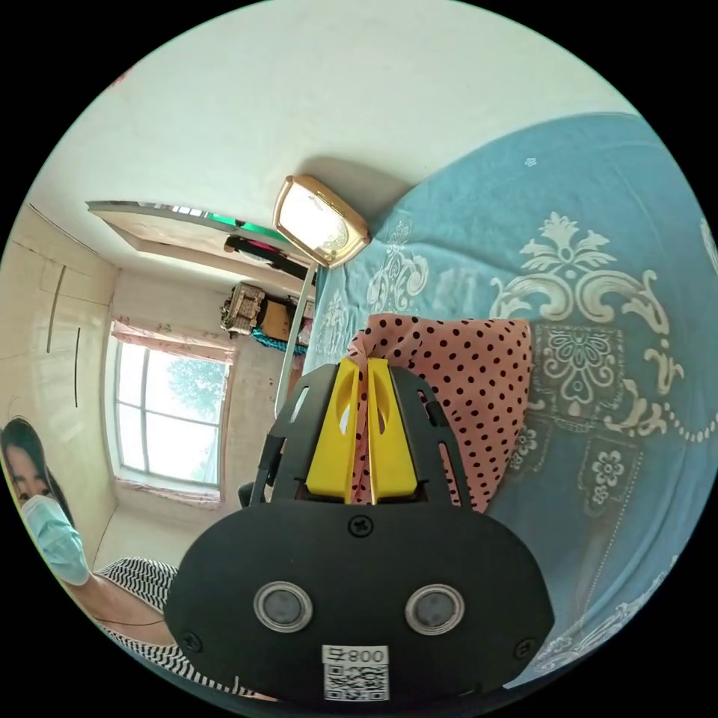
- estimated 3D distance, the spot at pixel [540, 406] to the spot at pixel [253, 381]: 3.784 meters
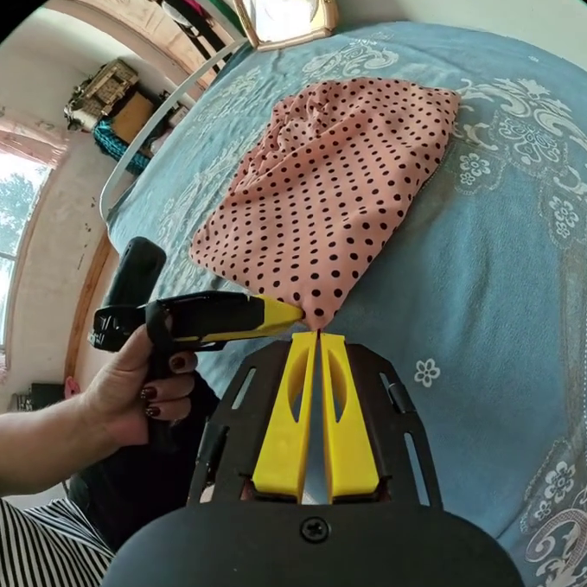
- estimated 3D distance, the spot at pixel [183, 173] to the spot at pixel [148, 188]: 0.235 meters
